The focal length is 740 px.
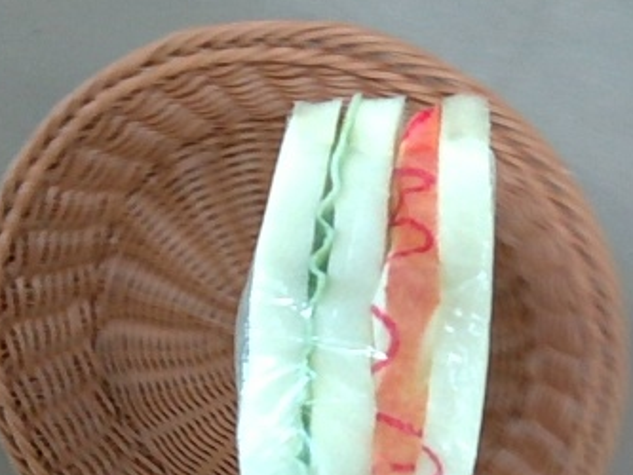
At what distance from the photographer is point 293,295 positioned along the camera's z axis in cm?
13.6

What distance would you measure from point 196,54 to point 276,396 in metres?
0.209

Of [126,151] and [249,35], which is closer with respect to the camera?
[249,35]

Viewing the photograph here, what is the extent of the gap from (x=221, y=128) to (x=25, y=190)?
8.8 centimetres

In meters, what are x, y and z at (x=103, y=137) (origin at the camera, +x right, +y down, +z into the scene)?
(-0.089, -0.041, 0.334)

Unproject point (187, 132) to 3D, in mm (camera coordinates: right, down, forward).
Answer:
(-58, -47, 353)

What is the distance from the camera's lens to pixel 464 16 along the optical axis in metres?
0.341

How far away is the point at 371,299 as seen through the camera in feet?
0.435

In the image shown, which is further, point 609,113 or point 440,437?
point 609,113

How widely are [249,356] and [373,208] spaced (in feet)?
0.118

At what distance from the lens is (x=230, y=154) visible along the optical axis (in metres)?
0.358

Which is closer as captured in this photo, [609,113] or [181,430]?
[609,113]

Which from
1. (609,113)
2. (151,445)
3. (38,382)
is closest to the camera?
(609,113)

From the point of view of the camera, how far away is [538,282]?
32.6 cm

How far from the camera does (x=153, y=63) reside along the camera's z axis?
0.313 metres

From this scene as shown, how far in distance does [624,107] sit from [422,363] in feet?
0.830

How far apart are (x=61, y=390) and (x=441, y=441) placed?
0.966ft

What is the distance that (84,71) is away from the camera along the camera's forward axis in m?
0.379

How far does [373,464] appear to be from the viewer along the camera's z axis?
4.80 inches

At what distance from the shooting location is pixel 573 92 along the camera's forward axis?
33.7 centimetres

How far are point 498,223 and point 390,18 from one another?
105mm

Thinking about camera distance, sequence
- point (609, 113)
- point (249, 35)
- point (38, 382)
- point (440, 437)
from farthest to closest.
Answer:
point (38, 382), point (609, 113), point (249, 35), point (440, 437)

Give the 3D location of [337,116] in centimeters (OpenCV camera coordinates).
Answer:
(0.5, -2.5, 15.7)
